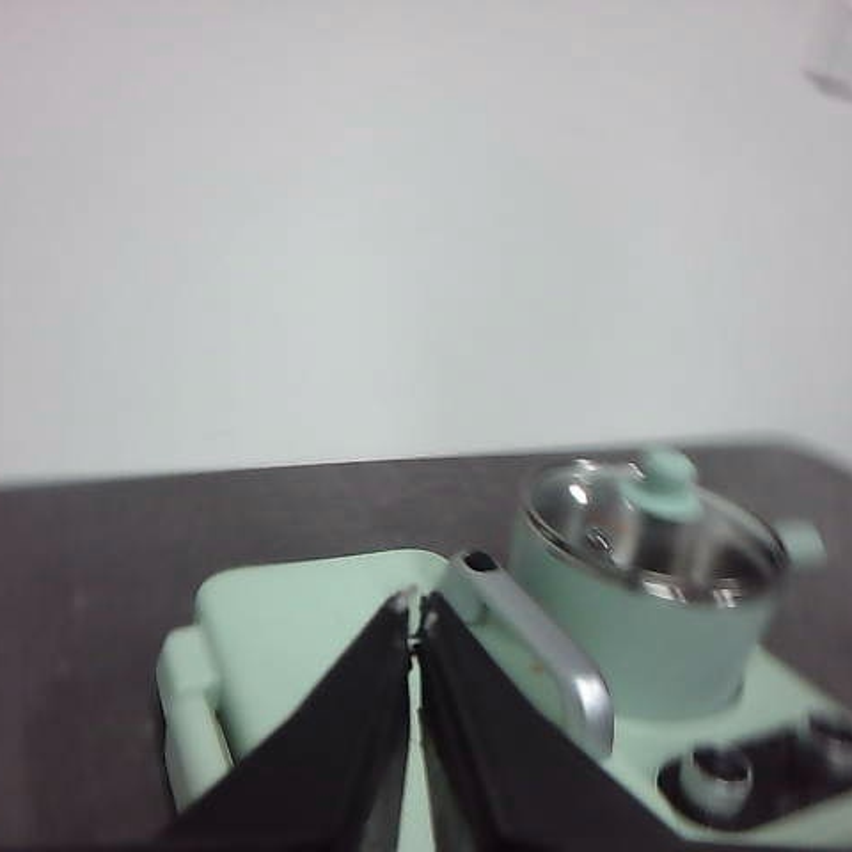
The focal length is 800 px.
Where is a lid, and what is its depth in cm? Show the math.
Position in the image: (639, 524)
Edges: (537, 474), (785, 569)
Apparent size = √((785 − 537)² + (569 − 474)²) = 266 px
Physical size ≈ 15.4 cm
Distance from the camera = focal length × physical size / apparent size = 800 × 15.4 / 266 = 46.3 cm
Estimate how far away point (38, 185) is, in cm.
64.1
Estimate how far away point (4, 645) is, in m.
0.517
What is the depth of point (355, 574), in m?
0.490
